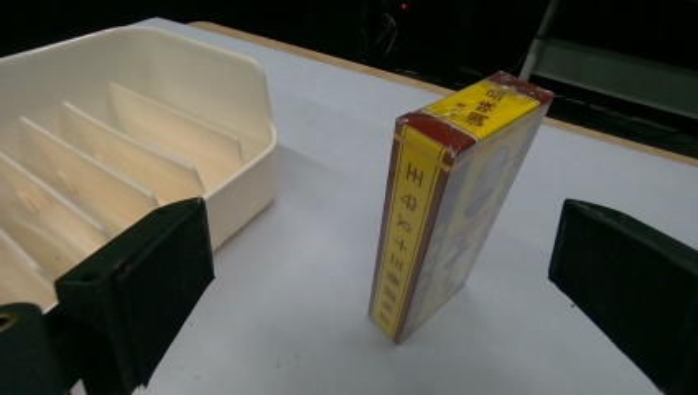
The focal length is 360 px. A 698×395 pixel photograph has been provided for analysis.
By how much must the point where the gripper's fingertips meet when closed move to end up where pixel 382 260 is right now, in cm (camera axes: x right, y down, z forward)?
(0.6, 2.1, 4.3)

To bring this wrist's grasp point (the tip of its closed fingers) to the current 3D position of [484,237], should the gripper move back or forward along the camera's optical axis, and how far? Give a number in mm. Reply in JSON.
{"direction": "forward", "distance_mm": 64}

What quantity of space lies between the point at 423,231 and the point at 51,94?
0.808 feet

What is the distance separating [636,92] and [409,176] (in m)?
1.545

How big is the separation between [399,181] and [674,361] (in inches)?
3.10

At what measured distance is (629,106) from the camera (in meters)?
1.540

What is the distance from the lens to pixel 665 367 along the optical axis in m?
0.066

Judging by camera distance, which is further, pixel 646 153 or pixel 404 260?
pixel 646 153

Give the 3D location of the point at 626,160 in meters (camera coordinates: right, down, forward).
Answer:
(0.239, -0.032, 0.305)

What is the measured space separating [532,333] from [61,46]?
12.69 inches

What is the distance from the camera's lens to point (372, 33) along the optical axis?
174.2cm

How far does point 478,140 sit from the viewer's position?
10.4cm

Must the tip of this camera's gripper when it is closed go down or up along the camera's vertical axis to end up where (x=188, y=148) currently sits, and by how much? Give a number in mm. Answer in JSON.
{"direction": "up", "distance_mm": 38}

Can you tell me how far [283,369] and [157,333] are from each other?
0.120 meters

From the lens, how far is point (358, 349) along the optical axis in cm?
18.1

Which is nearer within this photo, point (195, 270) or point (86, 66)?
point (195, 270)

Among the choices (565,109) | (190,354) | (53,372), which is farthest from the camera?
(565,109)

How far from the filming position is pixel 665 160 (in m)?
0.307

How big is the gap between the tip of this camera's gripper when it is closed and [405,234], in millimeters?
25

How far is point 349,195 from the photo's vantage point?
0.264m

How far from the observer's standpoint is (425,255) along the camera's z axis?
13.0 centimetres

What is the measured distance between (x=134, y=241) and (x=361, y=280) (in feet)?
0.514

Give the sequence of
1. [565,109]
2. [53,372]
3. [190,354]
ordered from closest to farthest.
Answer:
[53,372], [190,354], [565,109]

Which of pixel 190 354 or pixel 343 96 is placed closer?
pixel 190 354

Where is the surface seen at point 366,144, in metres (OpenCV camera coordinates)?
(0.016, -0.046, 0.312)

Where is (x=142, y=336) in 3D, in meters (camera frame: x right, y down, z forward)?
(-0.037, 0.025, 0.063)

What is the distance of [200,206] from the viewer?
8.2 centimetres
